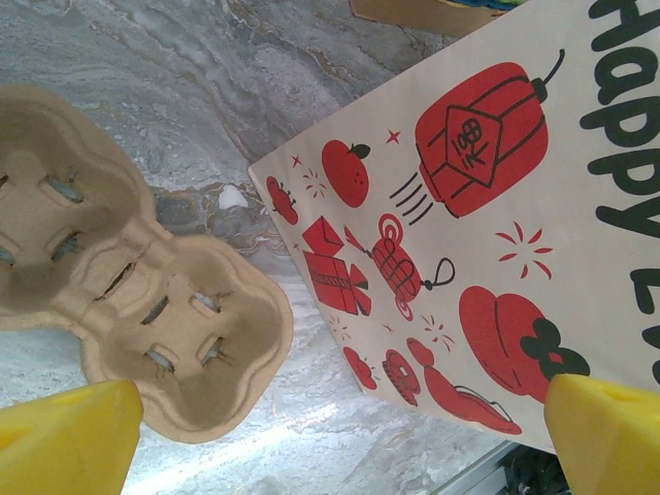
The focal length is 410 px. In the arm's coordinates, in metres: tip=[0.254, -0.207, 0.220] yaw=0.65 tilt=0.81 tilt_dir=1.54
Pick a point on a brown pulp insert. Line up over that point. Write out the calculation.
Brown pulp insert: pixel (172, 315)
Spot straight below the gripper: (169, 343)
Error right in the image ≈ 0.000 m
Error up in the image ≈ 0.019 m
Image right, in the arm's axes = (cos(yaw), sin(yaw)) = (cos(0.65), sin(0.65)) = (0.796, 0.605)
Image up, in the arm's axes = (-sin(yaw), cos(yaw)) = (-0.605, 0.796)
Move = error right · image right + error up · image up = 0.000 · (0.796, 0.605) + 0.019 · (-0.605, 0.796) = (-0.011, 0.015) m
Target = tip + move = (0.254, -0.207) + (-0.011, 0.015) = (0.243, -0.192) m
Distance to move = √((-0.011)² + 0.015²) = 0.019 m
Lined up before the move (within 0.02 m)? 0.019 < 0.02, so yes
